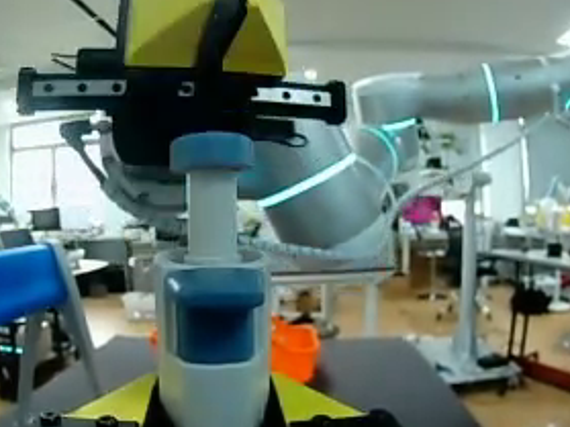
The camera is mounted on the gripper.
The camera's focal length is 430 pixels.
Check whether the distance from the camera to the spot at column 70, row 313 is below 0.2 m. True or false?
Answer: false
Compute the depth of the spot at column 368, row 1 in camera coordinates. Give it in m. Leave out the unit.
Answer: 3.16
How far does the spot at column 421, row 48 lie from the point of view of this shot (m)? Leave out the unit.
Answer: 4.10
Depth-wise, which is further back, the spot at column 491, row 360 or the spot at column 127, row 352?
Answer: spot at column 491, row 360
